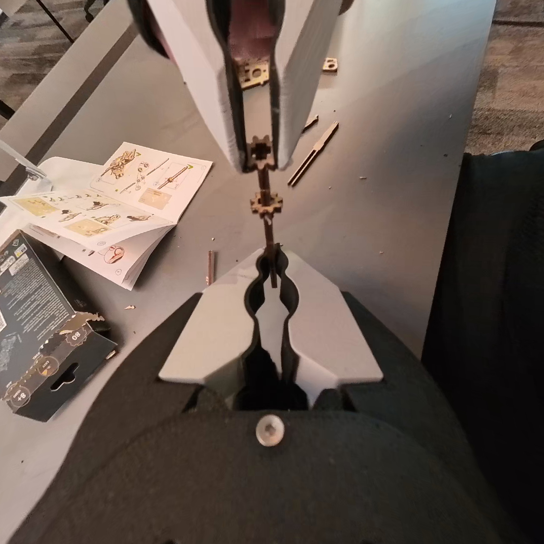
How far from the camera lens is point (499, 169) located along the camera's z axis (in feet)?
0.666

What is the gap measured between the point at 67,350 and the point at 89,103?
43.1 centimetres

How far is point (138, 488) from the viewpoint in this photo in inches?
1.63

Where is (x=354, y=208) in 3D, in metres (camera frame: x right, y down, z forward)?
(0.078, -0.060, 0.216)

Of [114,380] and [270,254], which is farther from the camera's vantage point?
[270,254]

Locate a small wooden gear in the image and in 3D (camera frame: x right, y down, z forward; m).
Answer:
(266, 203), at (-0.002, -0.030, 0.099)

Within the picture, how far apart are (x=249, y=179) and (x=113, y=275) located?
173 millimetres

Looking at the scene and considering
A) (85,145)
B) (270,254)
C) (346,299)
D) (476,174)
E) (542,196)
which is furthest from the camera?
(85,145)

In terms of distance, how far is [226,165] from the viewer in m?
0.273

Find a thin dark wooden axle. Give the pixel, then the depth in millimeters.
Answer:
(268,232), 113 millimeters

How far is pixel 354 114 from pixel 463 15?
17.8cm

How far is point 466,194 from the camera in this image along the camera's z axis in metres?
0.198

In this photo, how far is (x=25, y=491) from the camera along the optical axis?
0.197 metres

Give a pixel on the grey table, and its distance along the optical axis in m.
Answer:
[397, 206], 0.207 m

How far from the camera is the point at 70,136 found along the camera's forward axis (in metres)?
0.374

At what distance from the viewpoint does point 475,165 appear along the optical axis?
0.209m

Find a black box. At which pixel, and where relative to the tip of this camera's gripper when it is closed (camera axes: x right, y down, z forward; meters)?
(44,338), offset (-0.212, 0.078, 0.061)

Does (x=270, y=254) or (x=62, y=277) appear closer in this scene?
(x=270, y=254)

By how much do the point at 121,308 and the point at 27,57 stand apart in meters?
3.882

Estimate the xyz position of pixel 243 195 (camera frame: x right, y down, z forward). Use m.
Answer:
(-0.032, -0.085, 0.252)

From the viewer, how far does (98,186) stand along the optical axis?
0.995ft

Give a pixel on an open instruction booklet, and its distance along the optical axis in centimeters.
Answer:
(118,206), 27.3 centimeters
